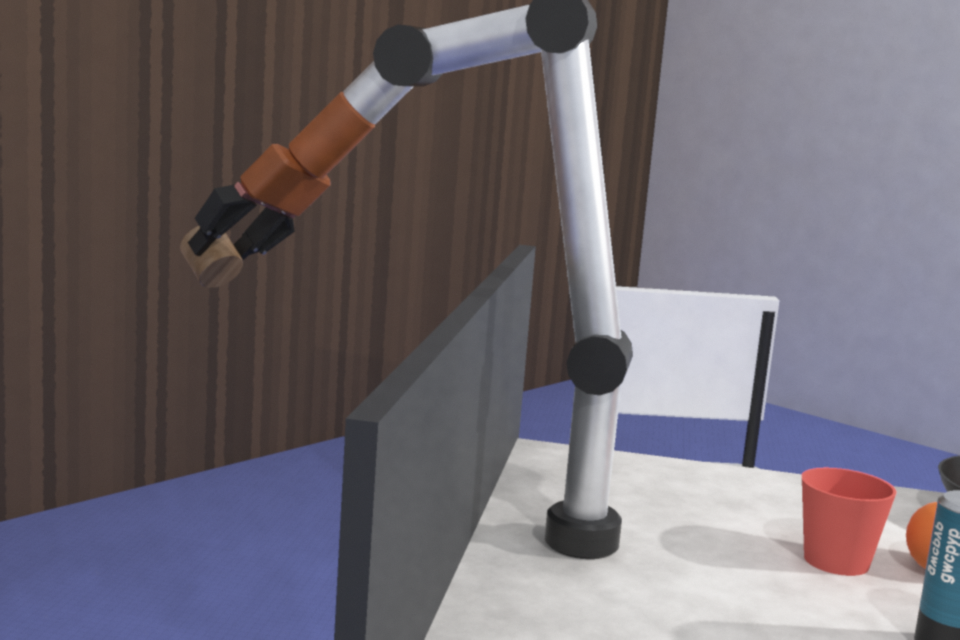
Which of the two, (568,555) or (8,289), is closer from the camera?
(568,555)

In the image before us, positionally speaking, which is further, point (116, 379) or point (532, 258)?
point (116, 379)

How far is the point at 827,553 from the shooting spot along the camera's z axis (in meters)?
1.106

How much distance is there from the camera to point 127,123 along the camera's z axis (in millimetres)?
3145

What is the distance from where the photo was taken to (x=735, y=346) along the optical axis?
8.326ft

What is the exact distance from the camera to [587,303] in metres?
1.061

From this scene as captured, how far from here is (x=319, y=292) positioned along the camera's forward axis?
12.442 ft

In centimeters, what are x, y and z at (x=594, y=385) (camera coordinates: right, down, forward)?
(10.6, 6.1, 106.5)

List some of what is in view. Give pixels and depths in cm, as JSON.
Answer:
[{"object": "cylinder", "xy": [213, 261], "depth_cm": 112.8}]

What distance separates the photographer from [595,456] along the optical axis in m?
1.089

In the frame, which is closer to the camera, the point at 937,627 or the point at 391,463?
the point at 391,463

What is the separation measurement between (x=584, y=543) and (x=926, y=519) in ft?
1.095

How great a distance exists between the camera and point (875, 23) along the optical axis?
14.347 ft

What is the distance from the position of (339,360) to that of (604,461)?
9.486ft

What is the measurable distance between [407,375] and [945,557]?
483mm

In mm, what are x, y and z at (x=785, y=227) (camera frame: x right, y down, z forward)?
(1251, -379, 4713)

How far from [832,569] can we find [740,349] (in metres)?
1.461

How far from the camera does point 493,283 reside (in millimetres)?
1141
